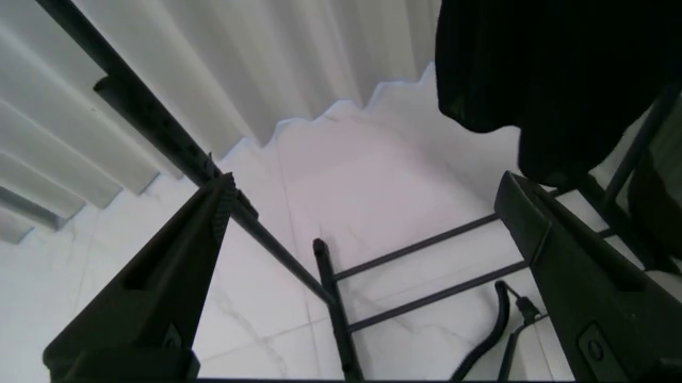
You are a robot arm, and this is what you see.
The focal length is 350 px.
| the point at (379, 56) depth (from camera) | 1.25 meters |
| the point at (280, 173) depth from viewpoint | 1.23 meters |
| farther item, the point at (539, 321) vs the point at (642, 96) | the point at (539, 321) |
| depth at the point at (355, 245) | 1.00 meters |
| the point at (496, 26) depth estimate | 0.45 meters |
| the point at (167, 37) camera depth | 1.01 meters |
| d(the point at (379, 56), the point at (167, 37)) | 0.69 meters |
